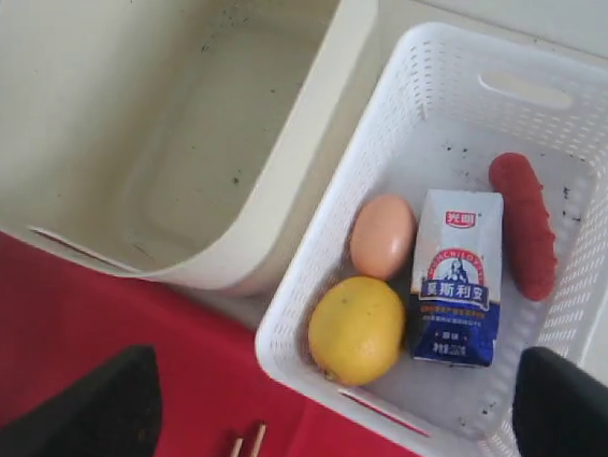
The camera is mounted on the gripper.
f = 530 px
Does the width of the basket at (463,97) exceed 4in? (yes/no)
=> Yes
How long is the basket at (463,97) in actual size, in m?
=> 0.21
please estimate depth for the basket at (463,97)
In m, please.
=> 0.34
